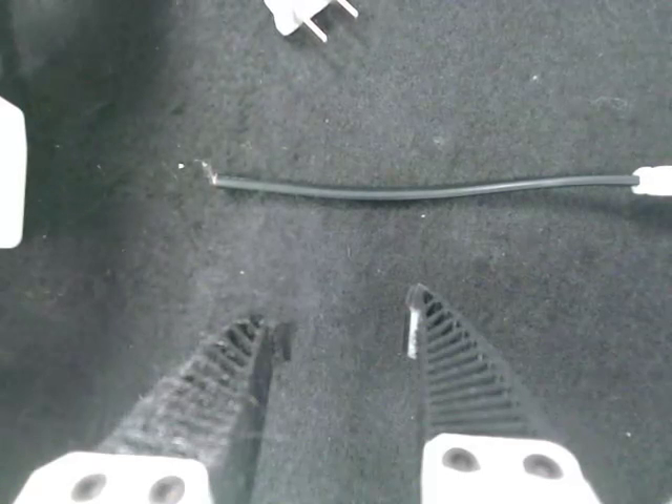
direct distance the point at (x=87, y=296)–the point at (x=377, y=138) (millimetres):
113
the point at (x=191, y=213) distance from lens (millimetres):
164
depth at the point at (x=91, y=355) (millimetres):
166
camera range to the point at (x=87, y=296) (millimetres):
166
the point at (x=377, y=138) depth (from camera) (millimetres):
160
